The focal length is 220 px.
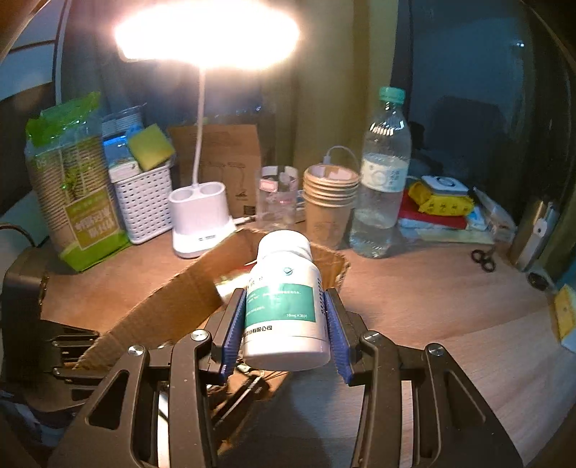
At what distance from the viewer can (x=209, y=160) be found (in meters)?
0.338

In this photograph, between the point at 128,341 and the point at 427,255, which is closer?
the point at 128,341

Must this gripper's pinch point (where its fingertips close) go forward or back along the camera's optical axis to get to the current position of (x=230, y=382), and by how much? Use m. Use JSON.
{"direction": "forward", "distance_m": 0.034}

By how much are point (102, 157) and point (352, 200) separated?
37.0 centimetres

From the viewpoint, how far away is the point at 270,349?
0.263 ft

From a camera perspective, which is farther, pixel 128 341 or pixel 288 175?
pixel 288 175

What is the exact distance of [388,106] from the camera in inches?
8.14

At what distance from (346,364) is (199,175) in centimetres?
36.8

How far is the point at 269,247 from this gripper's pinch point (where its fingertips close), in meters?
0.031

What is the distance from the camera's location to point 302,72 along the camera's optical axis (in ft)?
1.097

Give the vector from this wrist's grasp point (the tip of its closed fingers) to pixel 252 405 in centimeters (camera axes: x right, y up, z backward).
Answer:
(-2.5, -9.0, 0.0)

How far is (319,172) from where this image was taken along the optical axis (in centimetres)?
29.1

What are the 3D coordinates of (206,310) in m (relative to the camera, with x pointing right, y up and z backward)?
(-0.084, -0.081, -0.219)

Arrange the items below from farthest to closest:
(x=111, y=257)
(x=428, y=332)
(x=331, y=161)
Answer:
(x=331, y=161) → (x=111, y=257) → (x=428, y=332)

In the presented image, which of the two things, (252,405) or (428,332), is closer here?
(252,405)

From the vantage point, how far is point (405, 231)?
365 millimetres

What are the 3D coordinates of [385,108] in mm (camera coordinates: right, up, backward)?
(119, 150, -211)

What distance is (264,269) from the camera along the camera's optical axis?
11.4 cm

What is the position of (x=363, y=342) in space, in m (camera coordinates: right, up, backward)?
(0.030, -0.040, -0.073)

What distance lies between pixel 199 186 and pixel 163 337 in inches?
9.33

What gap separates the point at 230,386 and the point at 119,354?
0.103 meters

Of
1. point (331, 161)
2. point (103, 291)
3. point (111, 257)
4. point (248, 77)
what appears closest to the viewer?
point (103, 291)

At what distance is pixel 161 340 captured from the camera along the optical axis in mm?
171

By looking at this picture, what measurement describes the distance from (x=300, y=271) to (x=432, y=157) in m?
0.588

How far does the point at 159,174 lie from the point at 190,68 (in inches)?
9.72

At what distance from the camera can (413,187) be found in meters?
0.385

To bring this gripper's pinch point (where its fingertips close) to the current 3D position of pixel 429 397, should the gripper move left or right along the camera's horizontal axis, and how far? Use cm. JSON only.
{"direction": "right", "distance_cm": 4.5}
